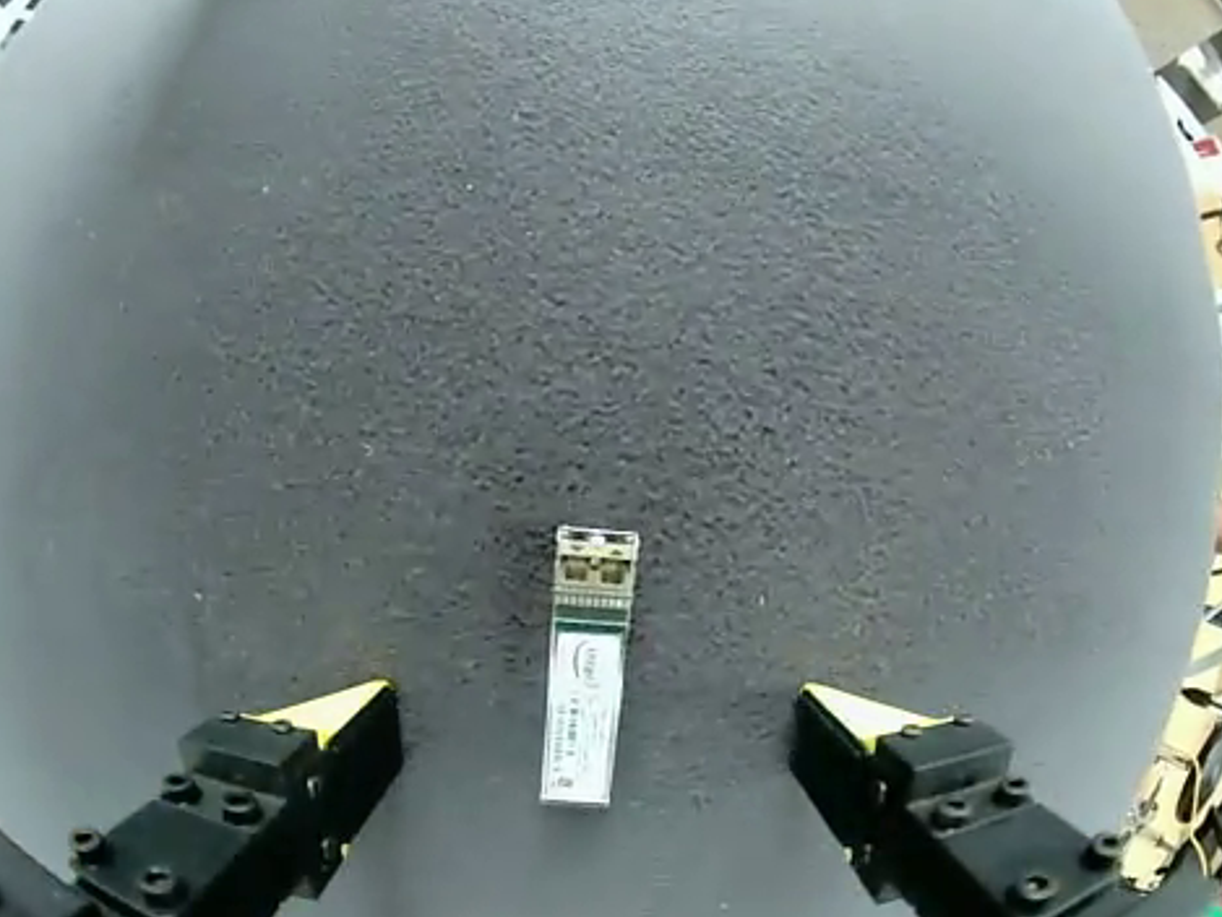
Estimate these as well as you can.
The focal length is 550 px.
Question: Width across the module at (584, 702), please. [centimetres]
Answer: 1.3cm.

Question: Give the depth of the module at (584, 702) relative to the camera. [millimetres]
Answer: 93mm.

